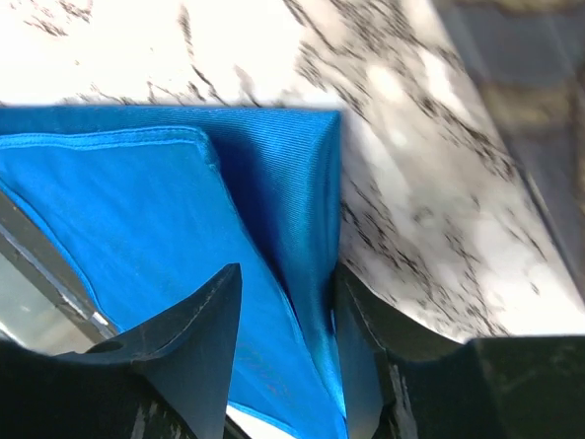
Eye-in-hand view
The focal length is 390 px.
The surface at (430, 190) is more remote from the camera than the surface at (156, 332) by 1.1 inches.
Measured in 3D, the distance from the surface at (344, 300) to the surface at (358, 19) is 2.9 inches.
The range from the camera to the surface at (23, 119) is 7.8 inches.
